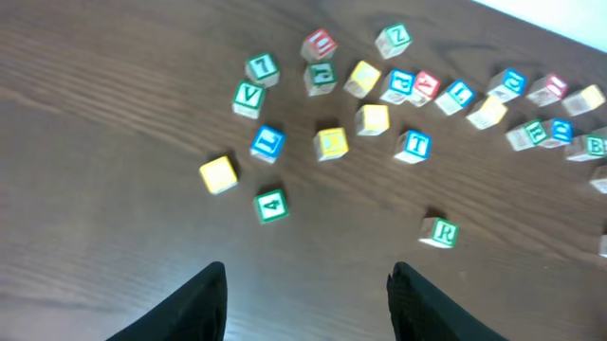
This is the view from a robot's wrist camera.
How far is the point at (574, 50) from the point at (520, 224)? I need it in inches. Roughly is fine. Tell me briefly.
The distance separating the point at (574, 50) and the point at (520, 224) is roughly 12 in.
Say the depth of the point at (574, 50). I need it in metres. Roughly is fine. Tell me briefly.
The camera is separated from the point at (574, 50) by 0.49 m.
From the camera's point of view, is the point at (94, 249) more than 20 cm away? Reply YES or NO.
YES
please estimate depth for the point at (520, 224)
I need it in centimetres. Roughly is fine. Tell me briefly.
The distance from the camera to the point at (520, 224) is 42 cm.
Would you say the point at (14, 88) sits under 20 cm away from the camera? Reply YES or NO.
NO
